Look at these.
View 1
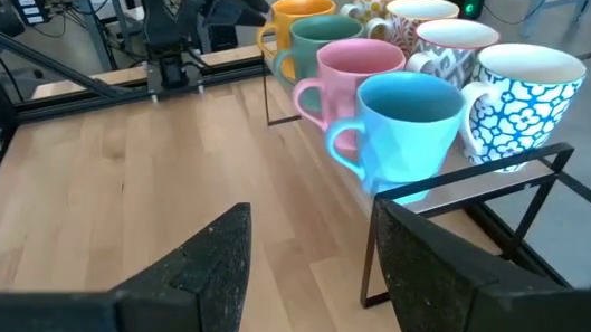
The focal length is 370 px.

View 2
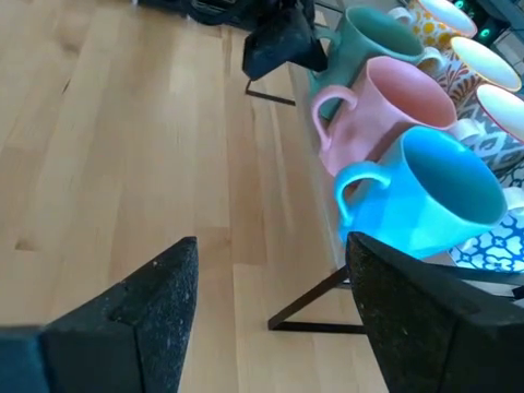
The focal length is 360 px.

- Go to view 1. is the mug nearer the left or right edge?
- Right
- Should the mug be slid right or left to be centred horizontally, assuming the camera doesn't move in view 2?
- Left
